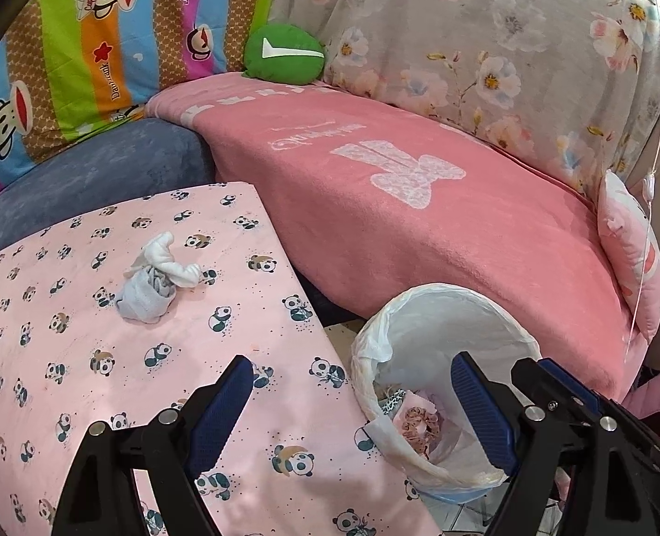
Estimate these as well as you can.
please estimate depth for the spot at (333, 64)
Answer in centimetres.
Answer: 96.7
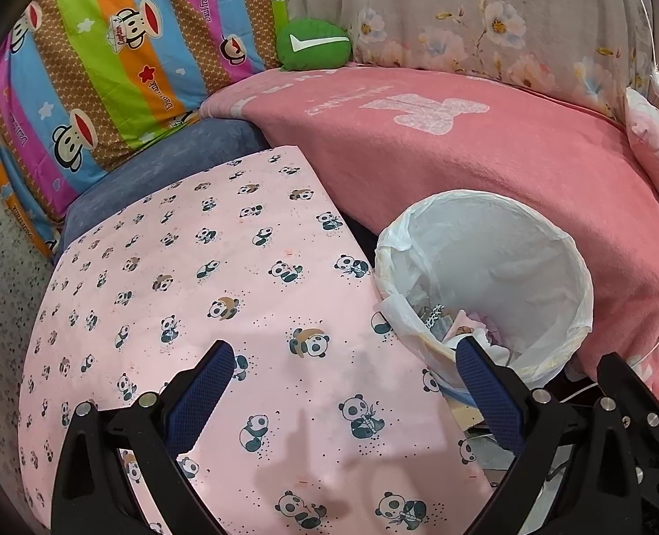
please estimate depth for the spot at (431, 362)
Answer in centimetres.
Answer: 19.8
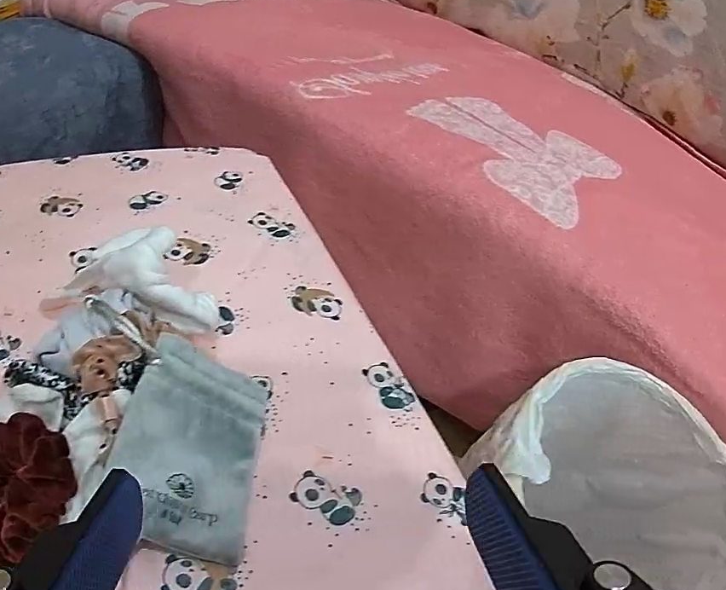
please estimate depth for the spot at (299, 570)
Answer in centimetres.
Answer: 22.0
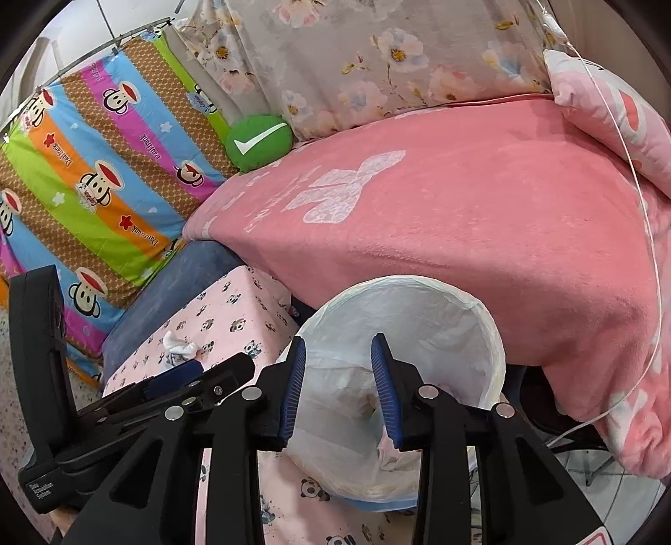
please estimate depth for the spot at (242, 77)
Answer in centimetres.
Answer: 88.2
